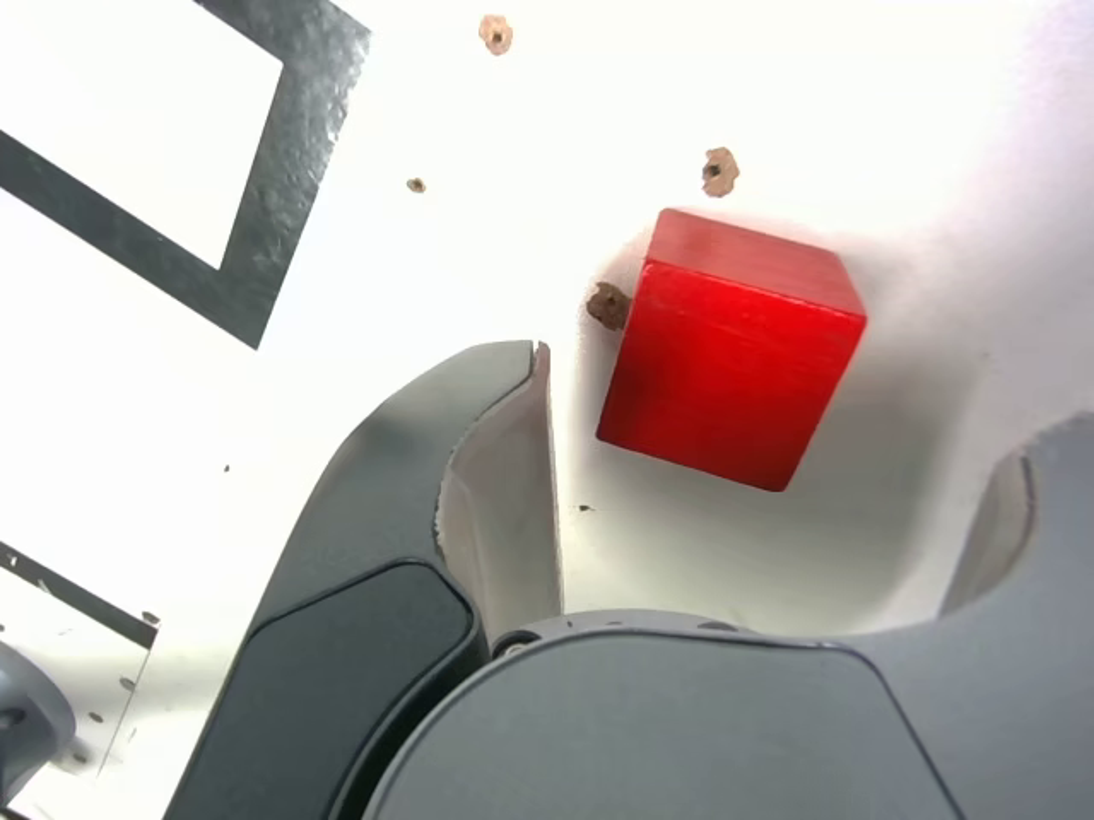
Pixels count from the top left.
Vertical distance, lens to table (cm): 15.4
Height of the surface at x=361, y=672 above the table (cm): 11.7
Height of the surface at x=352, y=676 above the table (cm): 11.8
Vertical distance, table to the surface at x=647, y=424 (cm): 4.0
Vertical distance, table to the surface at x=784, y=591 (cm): 0.0
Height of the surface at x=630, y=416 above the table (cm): 3.9
